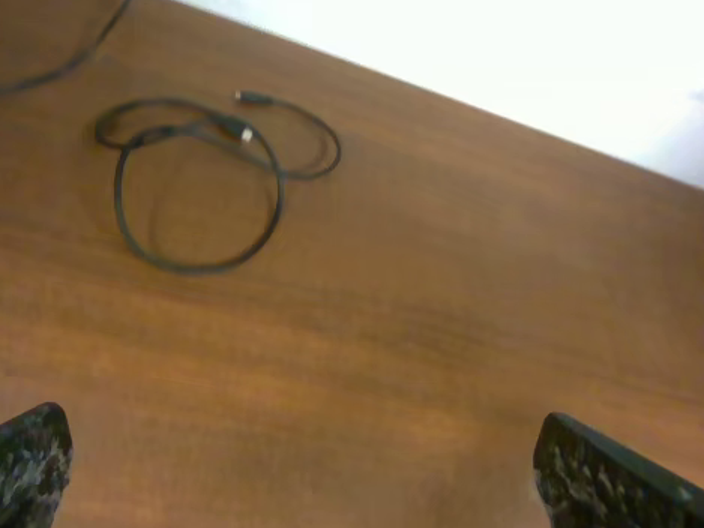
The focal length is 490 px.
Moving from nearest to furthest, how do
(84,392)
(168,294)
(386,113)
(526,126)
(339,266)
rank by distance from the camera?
(84,392), (168,294), (339,266), (386,113), (526,126)

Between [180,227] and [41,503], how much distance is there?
0.389 m

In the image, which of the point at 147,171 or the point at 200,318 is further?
the point at 147,171

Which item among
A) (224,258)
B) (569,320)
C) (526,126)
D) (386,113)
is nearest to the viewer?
(224,258)

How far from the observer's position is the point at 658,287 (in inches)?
26.90

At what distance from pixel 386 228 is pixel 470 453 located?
0.242 meters

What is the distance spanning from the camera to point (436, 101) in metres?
0.711

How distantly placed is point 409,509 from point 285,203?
0.308m

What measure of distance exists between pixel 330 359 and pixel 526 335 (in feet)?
0.764

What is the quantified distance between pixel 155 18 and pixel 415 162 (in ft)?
1.206

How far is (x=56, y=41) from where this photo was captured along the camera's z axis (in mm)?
502

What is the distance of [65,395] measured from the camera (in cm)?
33.9

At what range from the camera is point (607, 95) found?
2.374 feet

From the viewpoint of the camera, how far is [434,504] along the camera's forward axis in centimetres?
40.8

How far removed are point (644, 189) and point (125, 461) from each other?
32.27 inches

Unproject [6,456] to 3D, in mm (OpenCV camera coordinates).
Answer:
(-53, 30, 70)

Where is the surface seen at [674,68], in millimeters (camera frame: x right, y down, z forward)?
(432, -264, 686)

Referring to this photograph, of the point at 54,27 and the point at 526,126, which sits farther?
the point at 526,126

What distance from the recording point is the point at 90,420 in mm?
337

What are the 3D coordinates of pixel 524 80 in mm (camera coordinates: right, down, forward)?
(242, -260, 705)

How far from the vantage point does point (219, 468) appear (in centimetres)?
35.6

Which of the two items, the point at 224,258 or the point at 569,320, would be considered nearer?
the point at 224,258

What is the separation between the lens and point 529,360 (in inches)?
20.75
